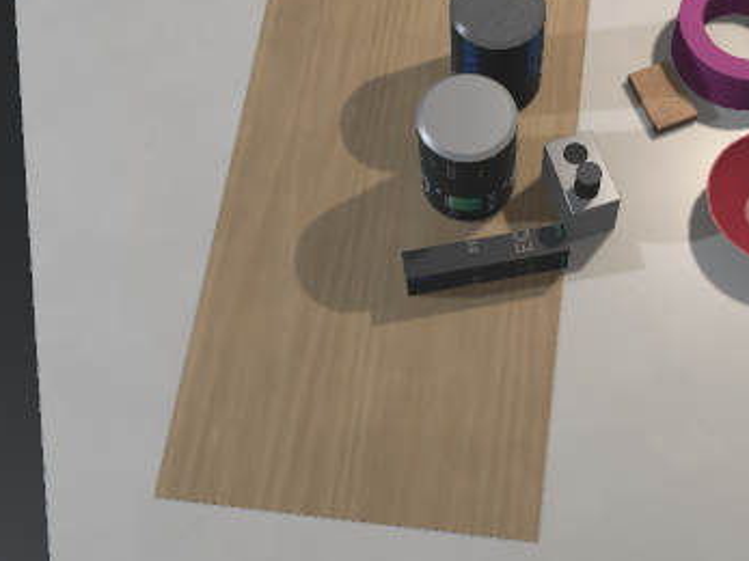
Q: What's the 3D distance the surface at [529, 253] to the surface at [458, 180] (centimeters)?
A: 8 centimetres
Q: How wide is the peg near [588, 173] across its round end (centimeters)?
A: 2 centimetres
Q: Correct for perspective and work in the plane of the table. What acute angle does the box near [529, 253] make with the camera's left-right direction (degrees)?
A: 9 degrees
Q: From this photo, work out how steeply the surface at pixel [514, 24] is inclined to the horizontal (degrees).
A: 1 degree
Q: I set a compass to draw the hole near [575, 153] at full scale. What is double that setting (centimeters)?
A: 2 centimetres
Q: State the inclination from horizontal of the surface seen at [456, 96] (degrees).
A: 0 degrees
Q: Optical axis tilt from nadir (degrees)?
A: 23 degrees
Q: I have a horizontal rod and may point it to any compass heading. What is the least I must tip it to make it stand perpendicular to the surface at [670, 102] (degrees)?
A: 90 degrees
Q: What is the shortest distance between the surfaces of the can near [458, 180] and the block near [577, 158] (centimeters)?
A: 2 centimetres
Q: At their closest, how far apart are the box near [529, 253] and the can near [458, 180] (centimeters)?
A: 3 centimetres
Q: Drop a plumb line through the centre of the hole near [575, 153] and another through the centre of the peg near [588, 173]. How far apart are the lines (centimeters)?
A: 3 centimetres
